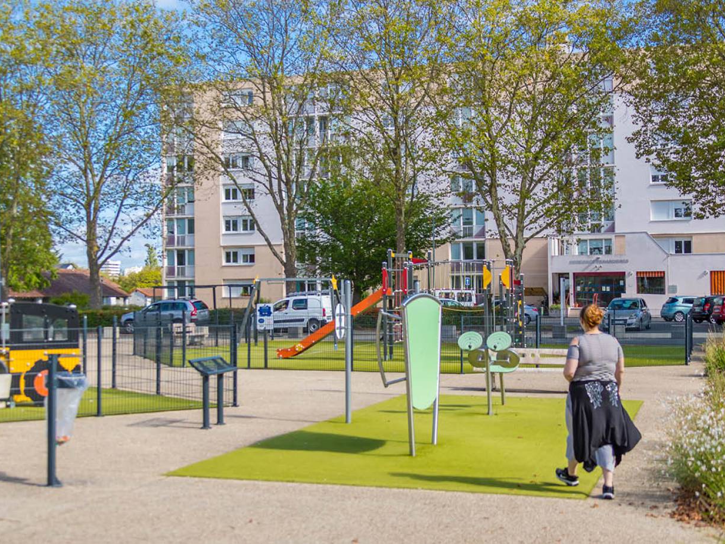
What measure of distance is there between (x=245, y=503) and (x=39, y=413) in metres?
6.53

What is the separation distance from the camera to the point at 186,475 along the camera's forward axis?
8.63 meters

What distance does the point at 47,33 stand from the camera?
39.3 metres

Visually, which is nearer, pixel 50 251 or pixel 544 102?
pixel 544 102

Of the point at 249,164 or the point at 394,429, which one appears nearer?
the point at 394,429

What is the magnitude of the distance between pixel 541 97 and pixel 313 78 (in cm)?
939

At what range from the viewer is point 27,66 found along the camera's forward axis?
3964 cm

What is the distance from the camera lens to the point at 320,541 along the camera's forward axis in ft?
20.6

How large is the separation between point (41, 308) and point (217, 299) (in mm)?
56470

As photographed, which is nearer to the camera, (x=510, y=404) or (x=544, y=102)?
(x=510, y=404)

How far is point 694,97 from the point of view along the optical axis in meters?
33.5

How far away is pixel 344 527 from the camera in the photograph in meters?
6.66

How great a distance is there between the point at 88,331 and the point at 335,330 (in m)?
10.5

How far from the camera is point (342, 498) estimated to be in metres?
7.62

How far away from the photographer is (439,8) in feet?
103

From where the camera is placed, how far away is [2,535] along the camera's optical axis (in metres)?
6.38

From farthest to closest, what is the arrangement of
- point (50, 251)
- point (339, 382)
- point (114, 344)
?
point (50, 251), point (339, 382), point (114, 344)

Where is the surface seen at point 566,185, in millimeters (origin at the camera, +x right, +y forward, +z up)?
(7903, 34143, 3366)

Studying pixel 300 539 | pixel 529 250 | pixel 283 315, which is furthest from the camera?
pixel 529 250

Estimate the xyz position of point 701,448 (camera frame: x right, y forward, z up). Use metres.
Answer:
(2.72, 7.11, -1.42)

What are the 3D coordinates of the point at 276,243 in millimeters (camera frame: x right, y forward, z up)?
(-6899, 69770, 2235)

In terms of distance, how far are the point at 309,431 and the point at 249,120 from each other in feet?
96.8

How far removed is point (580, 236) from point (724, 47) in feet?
111
